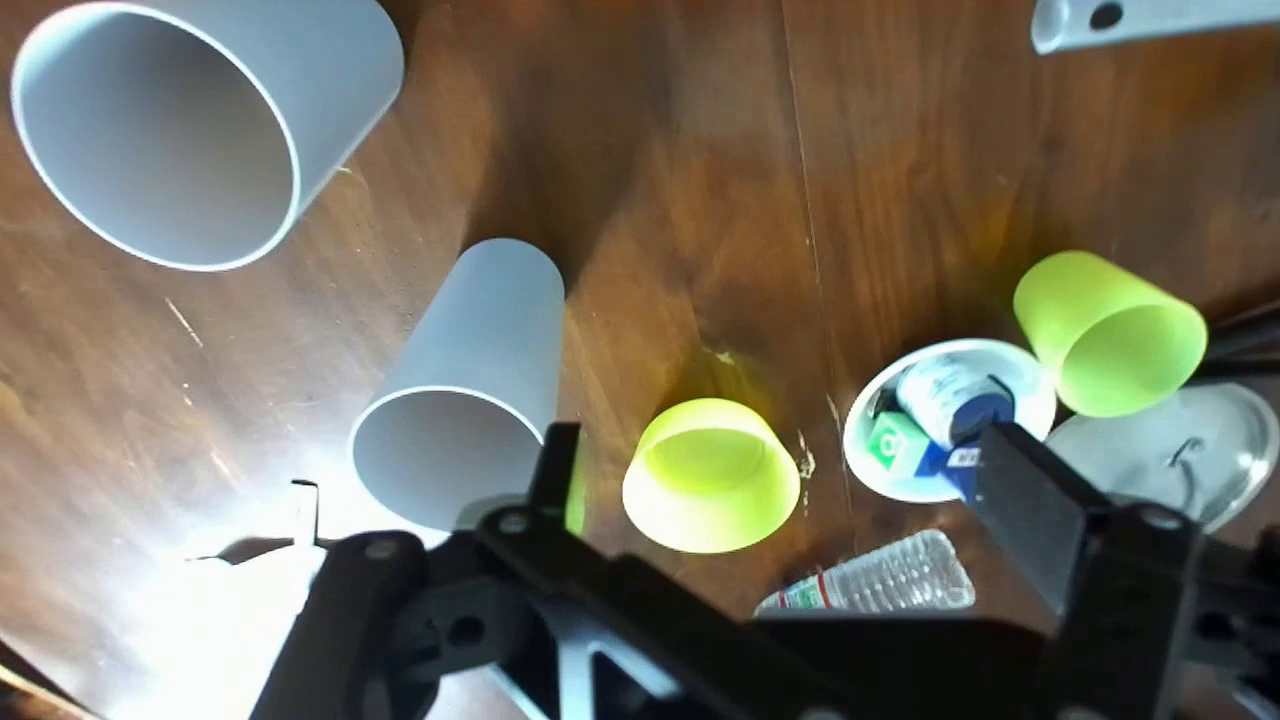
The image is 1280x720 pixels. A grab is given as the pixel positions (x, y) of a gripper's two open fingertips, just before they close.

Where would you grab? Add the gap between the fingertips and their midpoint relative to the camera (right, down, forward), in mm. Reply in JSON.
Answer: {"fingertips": [[754, 466], [806, 460]], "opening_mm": 37, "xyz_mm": [95, 69, 519]}

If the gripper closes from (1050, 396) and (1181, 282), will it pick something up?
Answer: Yes

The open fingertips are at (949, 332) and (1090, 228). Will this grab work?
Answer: No

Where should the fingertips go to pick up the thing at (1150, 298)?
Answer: [[1035, 388], [1181, 281]]

